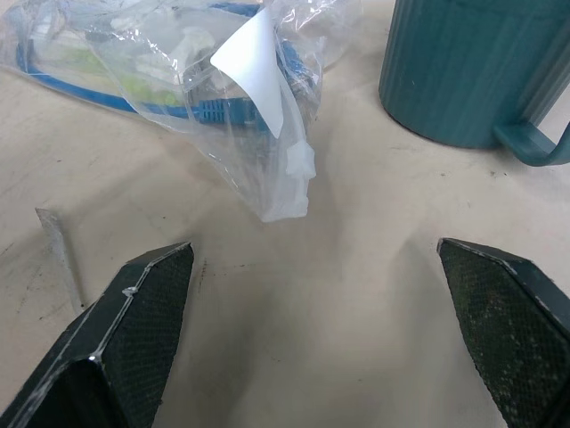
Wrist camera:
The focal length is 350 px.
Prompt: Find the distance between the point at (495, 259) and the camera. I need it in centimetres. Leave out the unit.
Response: 7.5

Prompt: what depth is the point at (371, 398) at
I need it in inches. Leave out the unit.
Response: 3.4

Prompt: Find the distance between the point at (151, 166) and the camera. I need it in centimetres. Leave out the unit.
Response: 13.5

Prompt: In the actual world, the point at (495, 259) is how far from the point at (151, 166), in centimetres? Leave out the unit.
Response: 11.7

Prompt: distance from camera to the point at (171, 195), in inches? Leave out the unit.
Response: 5.0

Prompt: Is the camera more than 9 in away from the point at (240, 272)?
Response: No.

